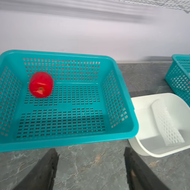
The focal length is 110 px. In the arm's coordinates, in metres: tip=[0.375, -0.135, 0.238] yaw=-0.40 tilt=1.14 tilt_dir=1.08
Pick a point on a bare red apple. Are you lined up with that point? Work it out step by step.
Bare red apple: pixel (41, 84)
Where the gripper would land if lowered vertically: (73, 172)
Error right in the picture ≈ -0.114 m
Error up in the picture ≈ 0.195 m
Picture right, in the arm's axes = (cos(yaw), sin(yaw)) = (cos(-0.40), sin(-0.40)) = (0.921, -0.389)
Picture up, in the arm's axes = (-sin(yaw), cos(yaw)) = (0.389, 0.921)
Move = error right * picture right + error up * picture up = -0.114 * (0.921, -0.389) + 0.195 * (0.389, 0.921) = (-0.029, 0.224) m
Target = tip + move = (0.375, -0.135) + (-0.029, 0.224) = (0.346, 0.089) m
Length of the move = sqrt((-0.029)^2 + 0.224^2) = 0.226 m
Lined up (within 0.02 m)? 0.226 >= 0.02, so no
